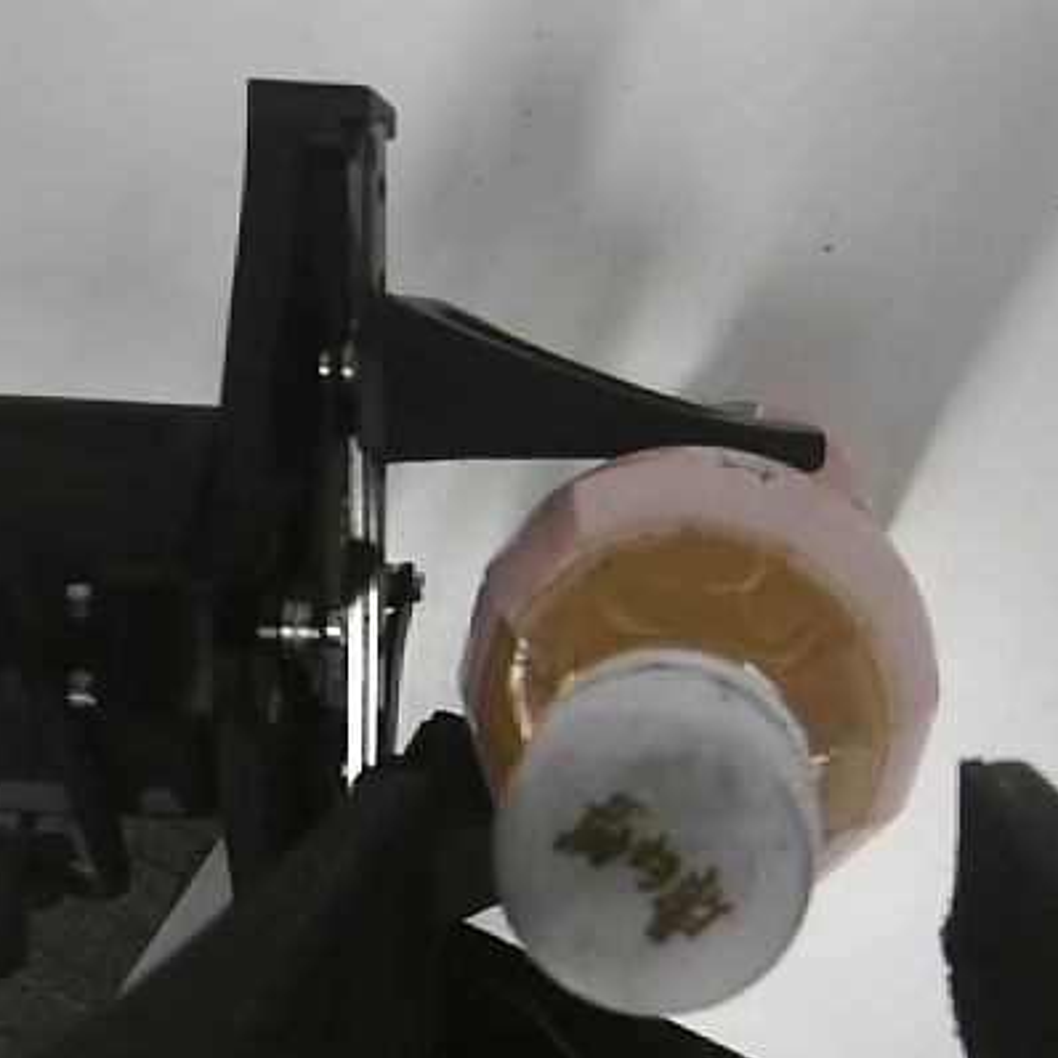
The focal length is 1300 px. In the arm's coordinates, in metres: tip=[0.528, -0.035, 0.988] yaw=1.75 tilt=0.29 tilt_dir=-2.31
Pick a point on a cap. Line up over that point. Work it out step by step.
Cap: at (652, 830)
Going straight down, the gripper lands at: (695, 862)
Error right in the image ≈ -0.003 m
Error up in the image ≈ 0.007 m
Image right, in the arm's axes = (cos(yaw), sin(yaw)) = (cos(1.75), sin(1.75)) = (-0.178, 0.984)
Image up, in the arm's axes = (-sin(yaw), cos(yaw)) = (-0.984, -0.178)
Move = error right × image right + error up × image up = -0.003 × (-0.178, 0.984) + 0.007 × (-0.984, -0.178) = (-0.006, -0.004) m
Goal = tip + move = (0.528, -0.035) + (-0.006, -0.004) = (0.522, -0.039) m
Distance to move = √((-0.006)² + (-0.004)²) = 0.007 m
Lined up to begin with (within 0.02 m)? 0.007 < 0.02, so yes
